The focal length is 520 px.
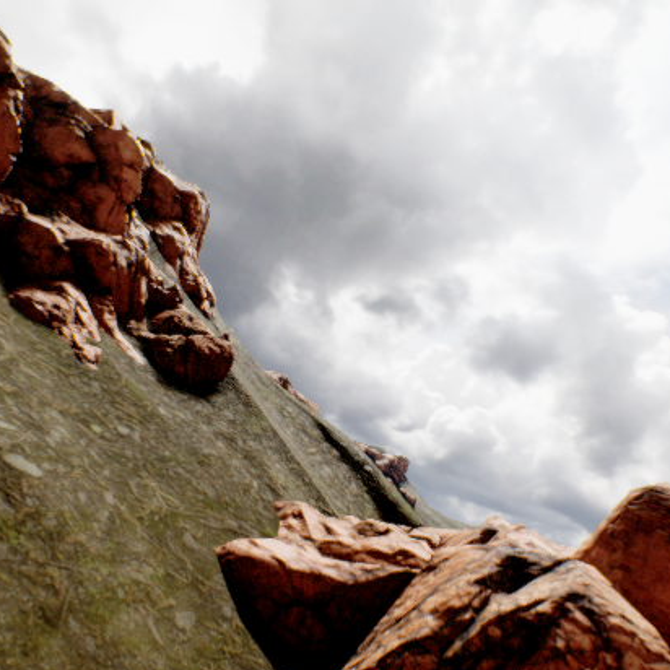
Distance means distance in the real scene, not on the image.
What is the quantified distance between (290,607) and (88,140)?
43204 mm

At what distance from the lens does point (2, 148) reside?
3533 cm

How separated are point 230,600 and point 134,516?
5.71 metres

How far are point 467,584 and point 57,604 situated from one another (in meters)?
14.4

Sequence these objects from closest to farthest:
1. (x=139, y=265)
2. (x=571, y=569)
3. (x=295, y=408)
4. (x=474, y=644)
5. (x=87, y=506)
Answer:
(x=474, y=644) < (x=571, y=569) < (x=87, y=506) < (x=139, y=265) < (x=295, y=408)

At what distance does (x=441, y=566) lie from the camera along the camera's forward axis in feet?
78.3

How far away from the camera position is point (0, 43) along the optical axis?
34.8m

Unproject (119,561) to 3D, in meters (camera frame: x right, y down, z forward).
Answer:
(-8.24, 8.74, 20.30)

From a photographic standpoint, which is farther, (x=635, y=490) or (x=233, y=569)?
(x=233, y=569)

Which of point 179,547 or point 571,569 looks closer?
point 571,569

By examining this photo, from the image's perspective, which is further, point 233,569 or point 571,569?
point 233,569

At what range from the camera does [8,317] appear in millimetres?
28851

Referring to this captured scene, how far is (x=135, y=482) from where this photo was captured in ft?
84.8

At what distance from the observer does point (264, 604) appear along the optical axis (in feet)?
79.8

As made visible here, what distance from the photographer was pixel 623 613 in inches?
677

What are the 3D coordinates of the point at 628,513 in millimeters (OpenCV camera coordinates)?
(12194, 7406, 21028)

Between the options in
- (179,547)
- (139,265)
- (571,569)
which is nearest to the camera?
(571,569)

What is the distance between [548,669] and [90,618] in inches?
581

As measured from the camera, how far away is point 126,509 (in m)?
23.5

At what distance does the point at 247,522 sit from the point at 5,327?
1656 cm

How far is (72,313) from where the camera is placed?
34029 mm

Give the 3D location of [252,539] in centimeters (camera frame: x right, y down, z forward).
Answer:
(-422, 1064, 2717)

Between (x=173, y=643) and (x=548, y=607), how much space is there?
13375 mm
